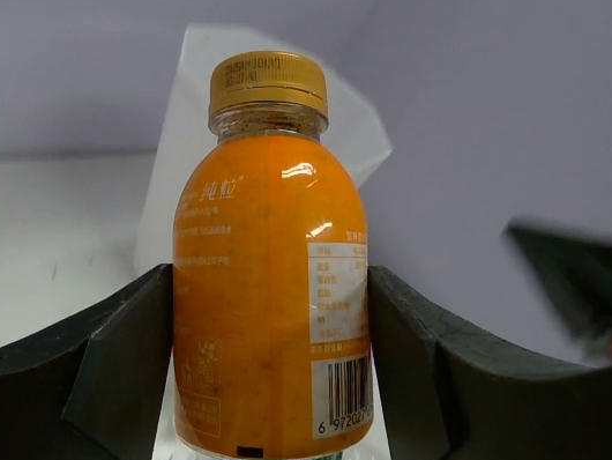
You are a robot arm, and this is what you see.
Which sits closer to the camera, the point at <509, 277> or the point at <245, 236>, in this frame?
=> The point at <245, 236>
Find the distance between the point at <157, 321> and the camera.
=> 12.3 cm
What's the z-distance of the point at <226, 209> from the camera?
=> 12.1 cm
